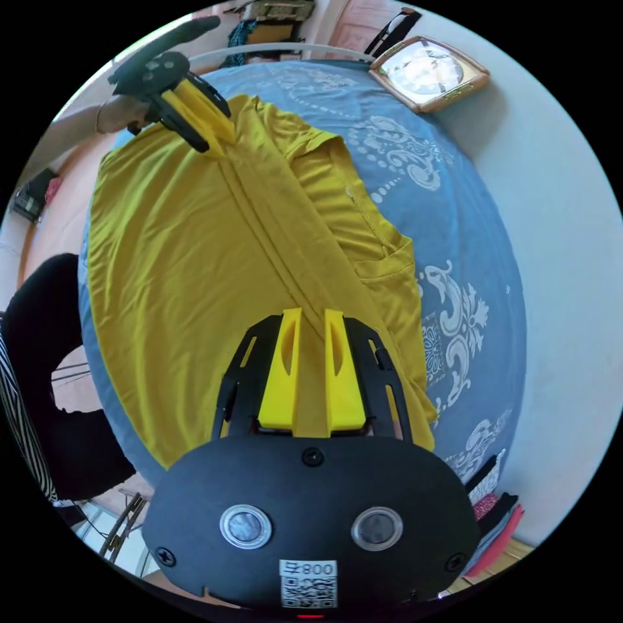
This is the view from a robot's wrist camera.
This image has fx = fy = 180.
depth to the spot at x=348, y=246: 27.1 cm.
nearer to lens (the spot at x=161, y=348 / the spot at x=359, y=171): The spot at x=161, y=348.
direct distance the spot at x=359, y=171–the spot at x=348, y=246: 19.3 cm.
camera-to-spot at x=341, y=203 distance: 27.4 cm.
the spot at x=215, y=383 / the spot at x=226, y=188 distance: 30.9 cm.
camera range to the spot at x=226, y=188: 24.2 cm.
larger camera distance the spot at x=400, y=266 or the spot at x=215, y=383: The spot at x=400, y=266.
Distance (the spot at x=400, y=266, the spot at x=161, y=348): 39.8 cm.
